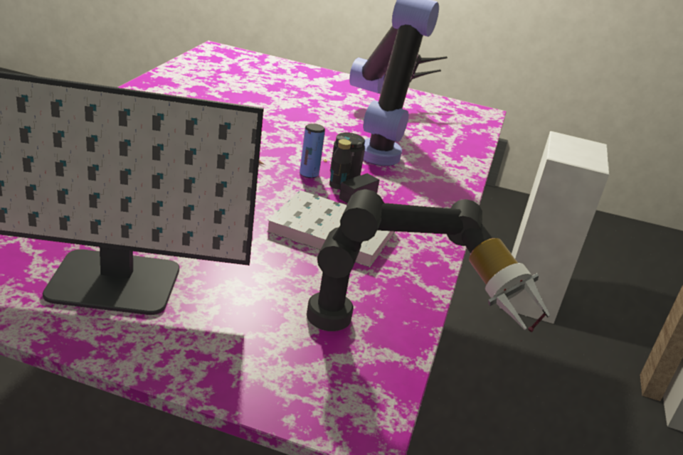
Measured from the camera, the monitor @ (126,185) is 1.22 m away.
From the lens, the can @ (311,150) is about 1.77 m away.
A straight line from the monitor @ (126,185) to point (13,187) would be 0.20 m long.
Of the box @ (358,185) and point (117,188), the one with the larger depth is the box @ (358,185).
Point (13,187) sits 1.23 m from the camera.
The actual distance between the bottle @ (341,164) and point (625,451) is close to 1.52 m.
